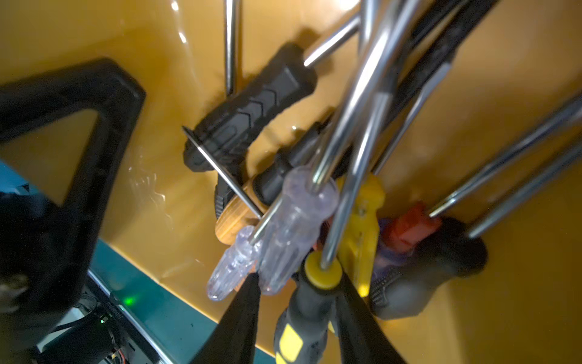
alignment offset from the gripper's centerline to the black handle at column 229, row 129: Left 3 centimetres; up 7 centimetres.
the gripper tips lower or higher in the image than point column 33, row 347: Higher.
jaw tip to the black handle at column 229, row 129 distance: 8 centimetres.
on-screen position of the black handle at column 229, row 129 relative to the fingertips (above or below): Above.
